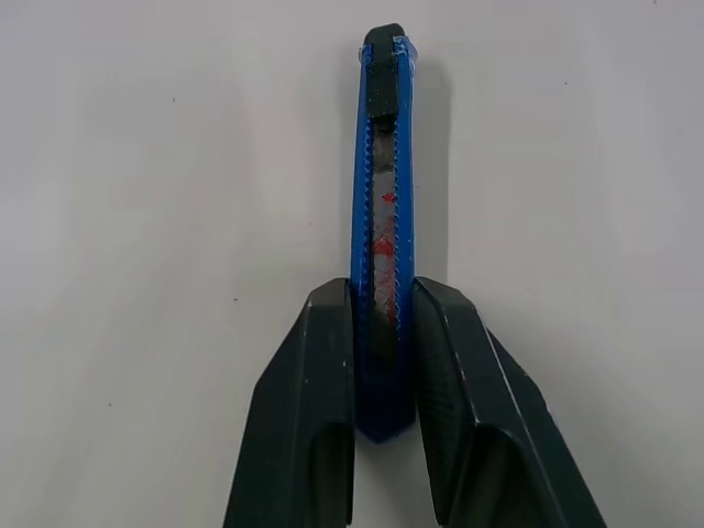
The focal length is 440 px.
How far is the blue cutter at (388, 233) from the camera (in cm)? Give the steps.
True size ≈ 1.4 cm
Opposite edges: (352, 233), (413, 233)
Apparent size = 413 - 352 = 61 px
Distance from the camera = focal length × true size / apparent size = 440 × 1.4 / 61 = 10.1 cm
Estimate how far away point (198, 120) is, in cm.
13.2
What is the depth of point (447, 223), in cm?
10.5
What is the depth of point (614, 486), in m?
0.079
